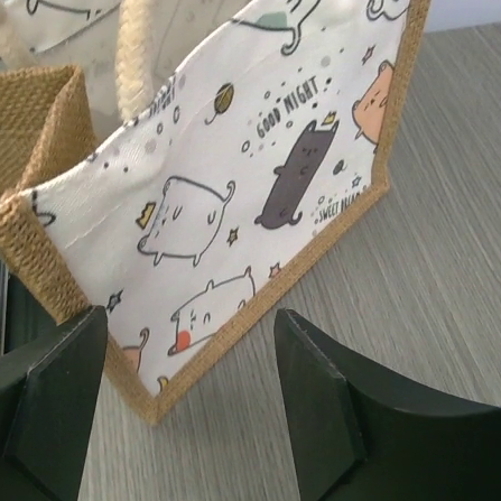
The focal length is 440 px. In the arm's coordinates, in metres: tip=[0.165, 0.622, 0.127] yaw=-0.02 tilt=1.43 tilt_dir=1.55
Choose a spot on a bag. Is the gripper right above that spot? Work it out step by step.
Bag: pixel (235, 173)
Spot straight below the gripper: (198, 403)
Offset right in the picture ≈ 0.020 m
Offset up in the picture ≈ 0.065 m
Picture right, in the arm's axes = (cos(yaw), sin(yaw)) = (cos(-0.02), sin(-0.02)) = (1.000, -0.020)
Picture up, in the arm's axes = (-sin(yaw), cos(yaw)) = (0.020, 1.000)
Move = offset right × picture right + offset up × picture up = 0.020 × (1.000, -0.020) + 0.065 × (0.020, 1.000) = (0.021, 0.065) m
New position = tip + move = (0.165, 0.622) + (0.021, 0.065) = (0.186, 0.687) m
Distance to move = √(0.021² + 0.065²) = 0.068 m
Lined up (within 0.02 m)? 0.068 ≥ 0.02, so no
